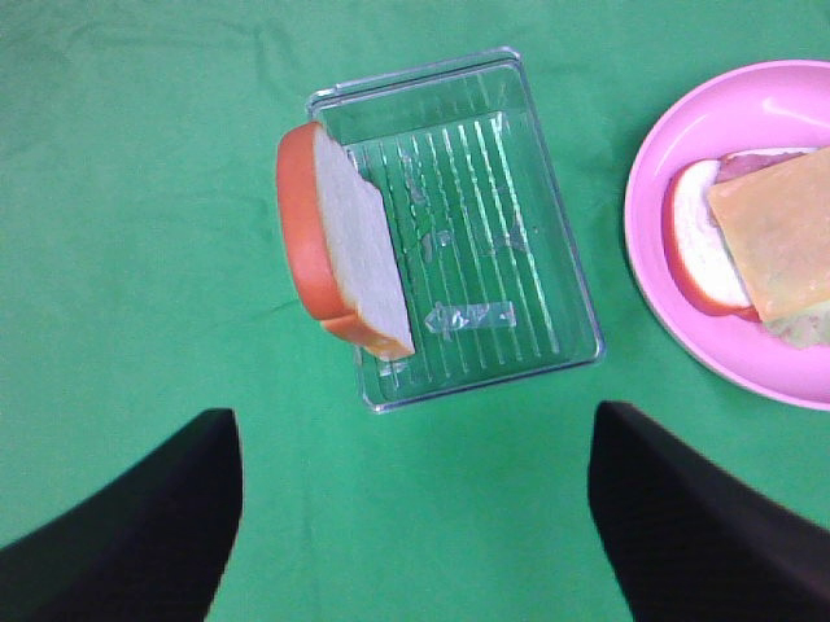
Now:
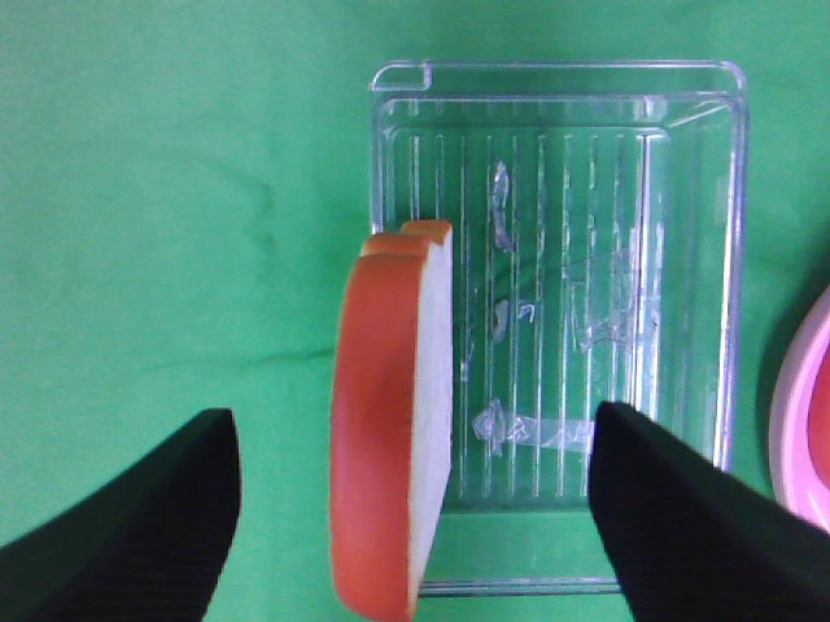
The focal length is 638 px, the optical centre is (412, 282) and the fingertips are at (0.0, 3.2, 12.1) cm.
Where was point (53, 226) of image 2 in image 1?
[129, 256]
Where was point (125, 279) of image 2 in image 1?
[179, 279]
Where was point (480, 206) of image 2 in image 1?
[398, 178]
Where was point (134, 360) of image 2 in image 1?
[190, 329]
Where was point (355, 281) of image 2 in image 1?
[280, 150]
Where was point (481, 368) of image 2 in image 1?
[423, 283]
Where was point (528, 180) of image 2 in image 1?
[427, 159]
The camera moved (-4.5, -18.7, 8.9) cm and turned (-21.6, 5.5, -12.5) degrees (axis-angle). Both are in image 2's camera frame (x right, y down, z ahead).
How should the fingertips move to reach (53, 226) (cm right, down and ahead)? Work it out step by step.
Match in image 1: (129, 256)
Lens distortion: small
Corrected for the turn = (129, 256) rotated by (21.6, -5.5, 12.5) degrees = (57, -91)
Disparity in y = -91 - 226 = -317 px
Pixels from centre = -91 - 282 = -373 px
Depth = (focal length * move down - pixels from centre * move ahead) / disparity = (638 * (-18.7) - (-373) * 8.9) / (-317) = (-11930.6 - (-3319.7)) / (-317) = -8610.9 / (-317) = 27.2 cm
Right of the camera: about -15.1 cm
Down from the camera: about -2.4 cm
From the fingertips = (right, down, depth) - fingertips = (-15.1, -2.4, 27.2) - (0.0, 3.2, 12.1) = (-15.1, -5.6, 15.1) cm
If I closed now, would that point be between the fingertips? no
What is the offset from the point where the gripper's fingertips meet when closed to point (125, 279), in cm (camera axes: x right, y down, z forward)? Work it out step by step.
Match in image 1: (179, 279)
Lens distortion: small
Corrected for the turn = (179, 279) rotated by (21.6, -5.5, 12.5) degrees = (116, -46)
Disparity in y = -46 - 279 = -325 px
Pixels from centre = -46 - 282 = -328 px
Depth = (focal length * move down - pixels from centre * move ahead) / disparity = (638 * (-18.7) - (-328) * 8.9) / (-325) = (-11930.6 - (-2919.2)) / (-325) = -9011.4 / (-325) = 27.7 cm
Right of the camera = (x - centre x) * depth / focal length = (125 - 412) * 27.7 / 638 = -12.5 cm
Down from the camera = (y - centre y) * depth / focal length = (279 - 282) * 27.7 / 638 = -0.1 cm
From the fingertips = (right, down, depth) - fingertips = (-12.5, -0.1, 27.7) - (0.0, 3.2, 12.1) = (-12.5, -3.3, 15.6) cm
If I closed now, would that point be between the fingertips? no
